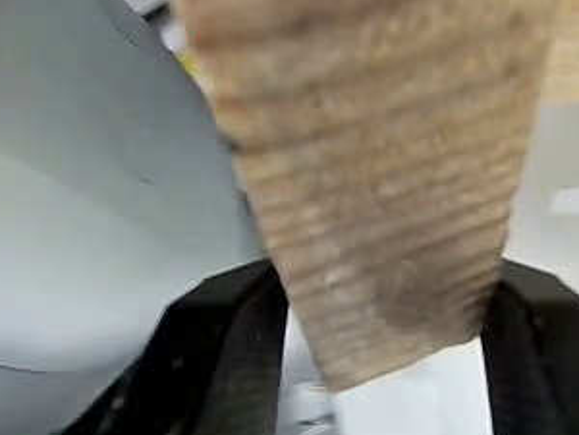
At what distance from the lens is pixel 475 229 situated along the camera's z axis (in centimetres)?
7.2

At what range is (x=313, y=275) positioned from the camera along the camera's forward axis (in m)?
0.077

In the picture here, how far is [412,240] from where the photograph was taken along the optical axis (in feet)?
0.243

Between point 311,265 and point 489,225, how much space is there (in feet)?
0.077

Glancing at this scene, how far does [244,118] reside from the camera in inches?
2.49

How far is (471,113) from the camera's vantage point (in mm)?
62

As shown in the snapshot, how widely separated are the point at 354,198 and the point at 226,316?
2.3 centimetres

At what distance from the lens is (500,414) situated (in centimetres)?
7.8

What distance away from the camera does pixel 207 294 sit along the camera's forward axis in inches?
3.29

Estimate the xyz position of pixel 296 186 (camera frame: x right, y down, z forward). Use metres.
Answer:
(0.001, -0.004, 0.069)

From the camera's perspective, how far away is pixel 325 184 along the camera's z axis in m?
0.069

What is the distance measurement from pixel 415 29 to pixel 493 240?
0.031m

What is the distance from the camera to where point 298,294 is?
0.080 meters

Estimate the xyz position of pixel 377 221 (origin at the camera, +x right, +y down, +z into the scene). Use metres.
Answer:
(0.011, 0.000, 0.071)

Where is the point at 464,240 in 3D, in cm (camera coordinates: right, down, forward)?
(2.3, 0.3, 7.4)
